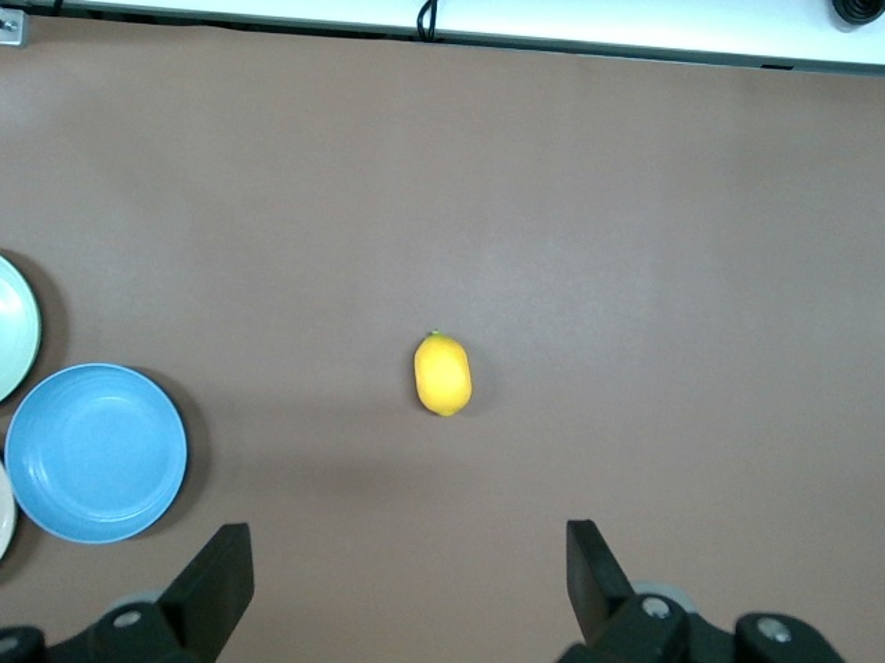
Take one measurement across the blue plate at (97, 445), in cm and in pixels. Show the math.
Real size ≈ 19.8 cm
Opposite edges: (96, 363), (96, 542)
Size in pixels = 542 - 363 = 179 px
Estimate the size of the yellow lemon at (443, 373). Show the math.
Real size ≈ 8.4 cm
Opposite edges: (443, 334), (443, 415)
Size in pixels = 415 - 334 = 81 px
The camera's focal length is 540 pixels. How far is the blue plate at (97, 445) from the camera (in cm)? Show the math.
Distance = focal length × real size / size in pixels = 540 × 19.8 / 179 = 59.7 cm
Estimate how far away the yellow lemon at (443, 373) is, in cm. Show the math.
Distance = focal length × real size / size in pixels = 540 × 8.4 / 81 = 56.0 cm
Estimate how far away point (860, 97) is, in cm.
60.2
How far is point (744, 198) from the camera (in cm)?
60.2
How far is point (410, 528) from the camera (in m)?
0.605
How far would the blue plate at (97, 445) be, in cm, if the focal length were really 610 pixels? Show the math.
Distance = focal length × real size / size in pixels = 610 × 19.8 / 179 = 67.5 cm
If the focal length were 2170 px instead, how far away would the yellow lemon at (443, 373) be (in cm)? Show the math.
Distance = focal length × real size / size in pixels = 2170 × 8.4 / 81 = 225.0 cm
